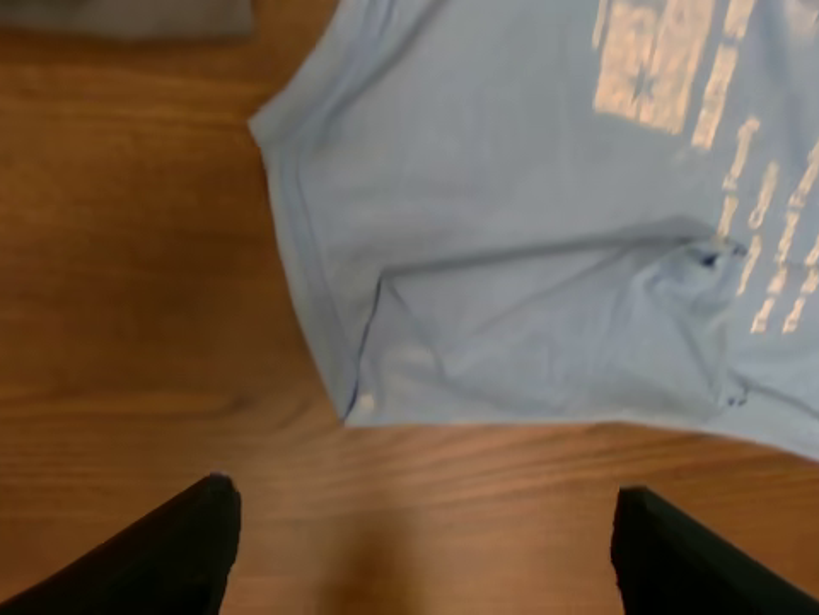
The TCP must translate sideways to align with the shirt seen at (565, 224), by 7.2 cm to the right.
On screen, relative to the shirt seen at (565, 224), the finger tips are lower.
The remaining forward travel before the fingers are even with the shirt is 21.4 cm.
